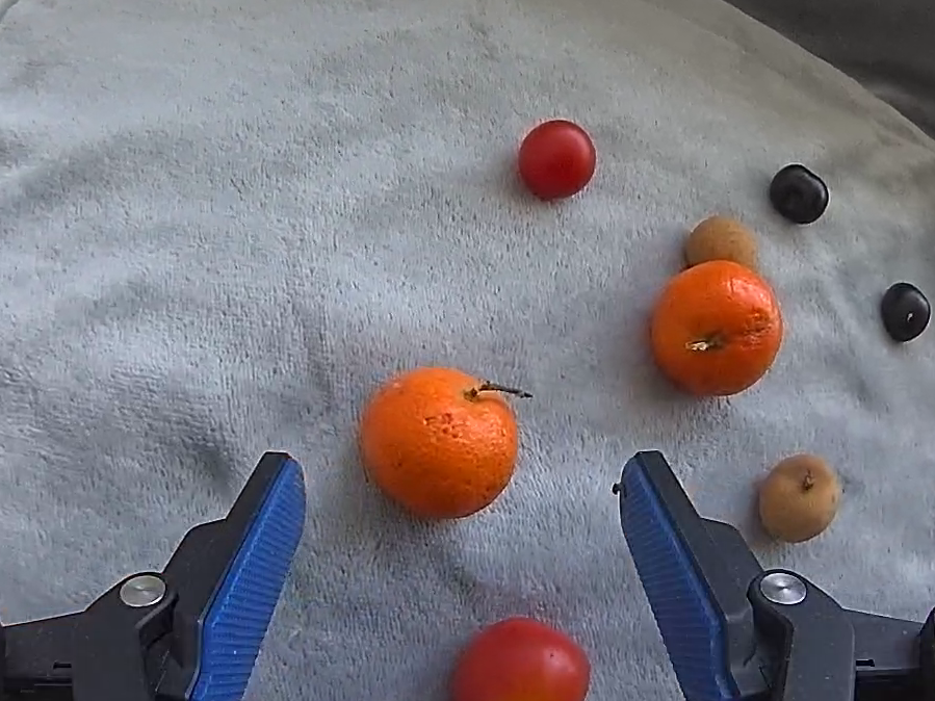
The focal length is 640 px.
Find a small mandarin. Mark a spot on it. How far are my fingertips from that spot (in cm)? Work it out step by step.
Where the fingertips would meet: at (462, 463), depth ~ 13.1 cm
Small mandarin: at (438, 444), depth ~ 13.9 cm
Forward = object depth - fingertip depth = 13.9 - 13.1 = 0.8 cm
Right of the fingertips ~ -0.5 cm
Down from the fingertips ~ -0.2 cm
Distance = sqrt(forward**2 + right**2 + down**2) = sqrt(0.8**2 + (-0.5)**2 + (-0.2)**2) = 1.0 cm
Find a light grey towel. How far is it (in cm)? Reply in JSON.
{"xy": [111, 230], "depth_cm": 16.3}
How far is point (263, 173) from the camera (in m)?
0.18
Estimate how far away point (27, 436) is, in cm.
13.5
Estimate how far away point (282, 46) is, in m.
0.20
